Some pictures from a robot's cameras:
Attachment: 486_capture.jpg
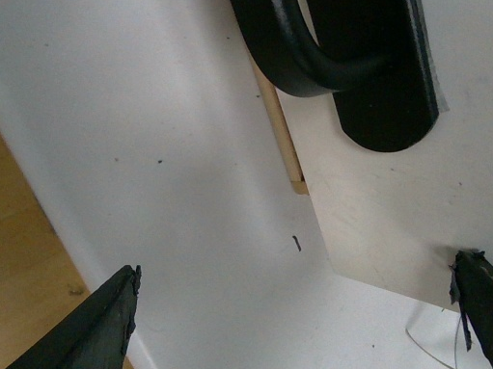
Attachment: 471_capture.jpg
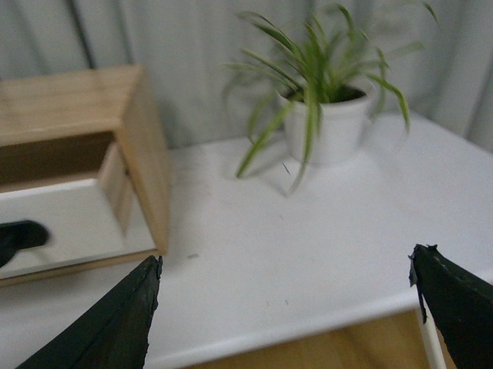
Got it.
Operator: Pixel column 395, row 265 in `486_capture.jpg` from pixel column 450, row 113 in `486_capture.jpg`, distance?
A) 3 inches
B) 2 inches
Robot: B
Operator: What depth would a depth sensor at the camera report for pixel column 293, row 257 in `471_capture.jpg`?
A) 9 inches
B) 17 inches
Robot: B
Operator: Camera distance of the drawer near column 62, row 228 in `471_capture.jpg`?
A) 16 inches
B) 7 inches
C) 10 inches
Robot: C
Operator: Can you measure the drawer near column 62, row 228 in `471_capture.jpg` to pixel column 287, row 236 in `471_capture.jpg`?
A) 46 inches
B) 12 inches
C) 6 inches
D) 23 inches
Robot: B
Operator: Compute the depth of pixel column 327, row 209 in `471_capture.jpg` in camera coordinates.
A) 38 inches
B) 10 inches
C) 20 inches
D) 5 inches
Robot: C
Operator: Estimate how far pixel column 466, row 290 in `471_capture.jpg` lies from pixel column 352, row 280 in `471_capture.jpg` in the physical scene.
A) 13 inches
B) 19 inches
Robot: A
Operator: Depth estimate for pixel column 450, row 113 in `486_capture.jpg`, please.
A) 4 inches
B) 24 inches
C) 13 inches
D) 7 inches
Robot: A
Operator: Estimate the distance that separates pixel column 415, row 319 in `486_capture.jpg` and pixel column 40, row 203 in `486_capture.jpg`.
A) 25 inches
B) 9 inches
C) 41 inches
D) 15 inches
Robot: D
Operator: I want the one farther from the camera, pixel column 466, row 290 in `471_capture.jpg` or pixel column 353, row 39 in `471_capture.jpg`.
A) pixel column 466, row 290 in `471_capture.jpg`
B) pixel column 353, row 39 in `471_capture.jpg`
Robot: B
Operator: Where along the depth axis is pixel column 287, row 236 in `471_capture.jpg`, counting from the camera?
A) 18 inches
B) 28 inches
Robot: A
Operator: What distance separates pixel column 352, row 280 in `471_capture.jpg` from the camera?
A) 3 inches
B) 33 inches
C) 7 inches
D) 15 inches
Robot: D
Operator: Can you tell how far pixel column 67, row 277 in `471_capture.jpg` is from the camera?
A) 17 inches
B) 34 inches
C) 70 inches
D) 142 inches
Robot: A
